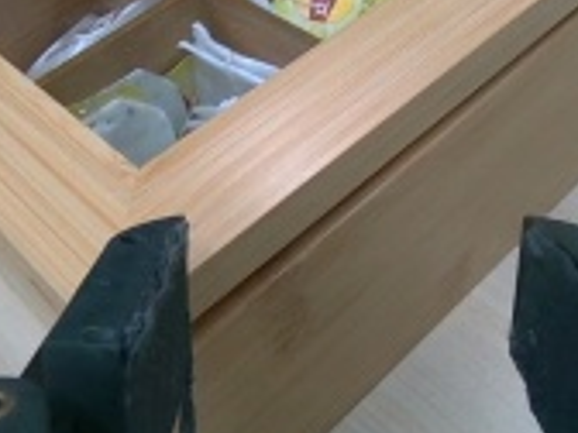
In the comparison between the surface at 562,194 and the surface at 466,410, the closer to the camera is the surface at 466,410.
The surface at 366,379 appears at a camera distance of 189mm.
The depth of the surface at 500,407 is 188mm.
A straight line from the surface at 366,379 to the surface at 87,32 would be 123mm long.
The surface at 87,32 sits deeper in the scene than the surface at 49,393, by 144mm.
